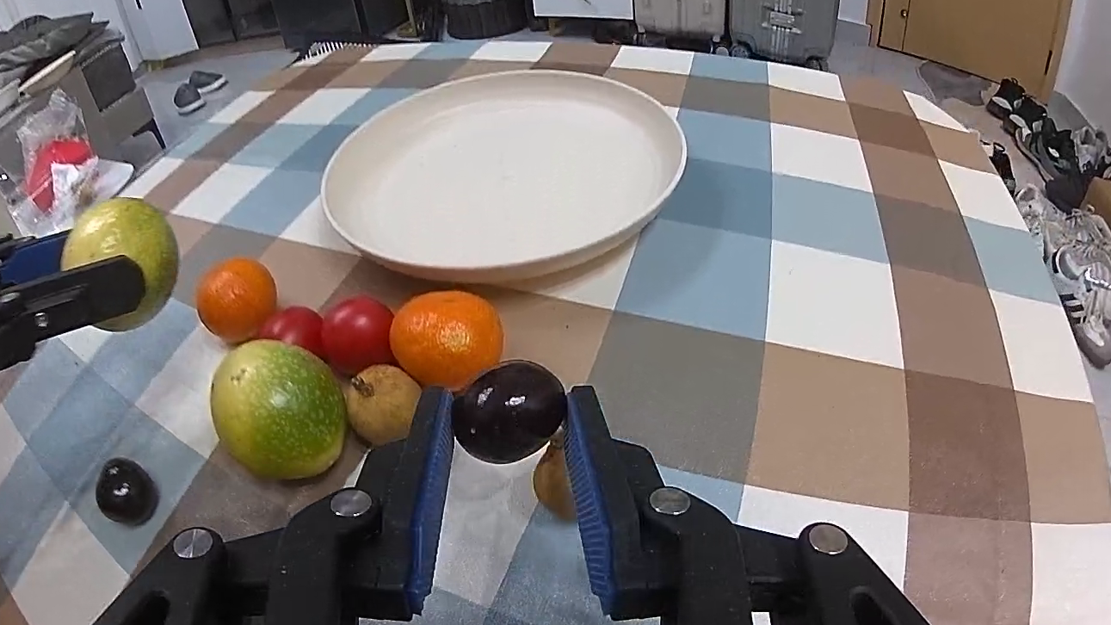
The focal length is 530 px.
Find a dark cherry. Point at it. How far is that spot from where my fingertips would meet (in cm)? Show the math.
Where the fingertips would meet: pixel (510, 421), depth: about 12.9 cm
Dark cherry: pixel (512, 411), depth: about 11.5 cm
Forward = object depth - fingertip depth = 11.5 - 12.9 = -1.4 cm
Right of the fingertips: about 0.0 cm
Down from the fingertips: about -0.6 cm
Straight-line distance = sqrt(forward^2 + right^2 + down^2) = sqrt((-1.4)^2 + 0.0^2 + (-0.6)^2) = 1.5 cm
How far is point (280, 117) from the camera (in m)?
0.429
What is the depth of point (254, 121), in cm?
43.8
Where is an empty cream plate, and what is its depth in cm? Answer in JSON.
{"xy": [508, 170], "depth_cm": 30.2}
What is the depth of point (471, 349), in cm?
17.6
